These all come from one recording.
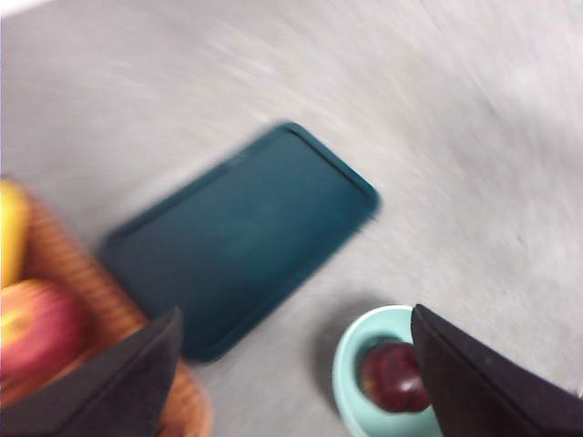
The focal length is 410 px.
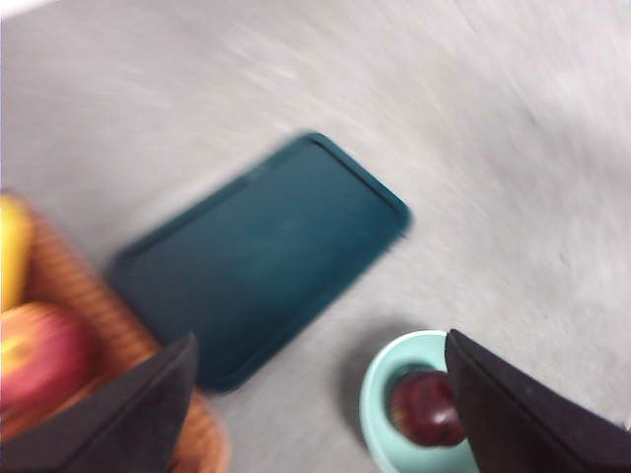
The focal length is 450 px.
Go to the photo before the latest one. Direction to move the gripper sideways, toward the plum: right.
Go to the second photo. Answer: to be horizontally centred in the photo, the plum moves left.
